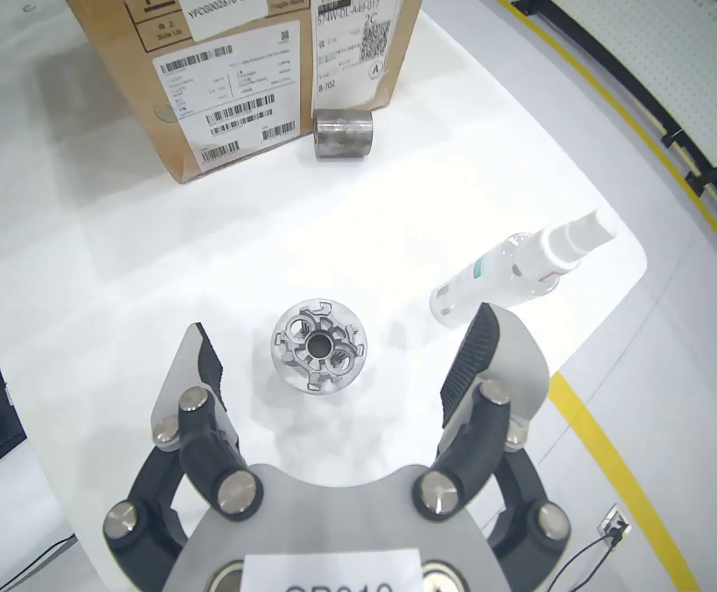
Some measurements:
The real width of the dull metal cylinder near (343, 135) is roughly 2.1 inches.
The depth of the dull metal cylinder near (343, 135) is 9.2 inches.
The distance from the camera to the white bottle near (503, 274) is 6.1 inches.
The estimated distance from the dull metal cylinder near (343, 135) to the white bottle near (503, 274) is 7.2 inches.
